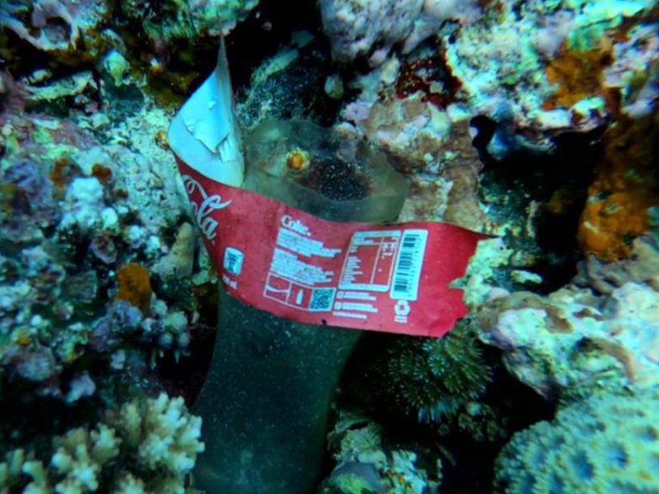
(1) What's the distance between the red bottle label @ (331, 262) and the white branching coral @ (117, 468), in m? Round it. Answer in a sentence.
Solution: The straight-line distance between the red bottle label @ (331, 262) and the white branching coral @ (117, 468) is 0.12 meters.
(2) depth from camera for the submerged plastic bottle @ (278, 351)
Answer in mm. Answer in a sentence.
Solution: Along the camera's viewing axis, the submerged plastic bottle @ (278, 351) is 272 millimeters out.
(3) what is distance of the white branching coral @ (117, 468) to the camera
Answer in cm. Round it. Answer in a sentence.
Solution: The z-distance from the camera to the white branching coral @ (117, 468) is 24 centimeters.
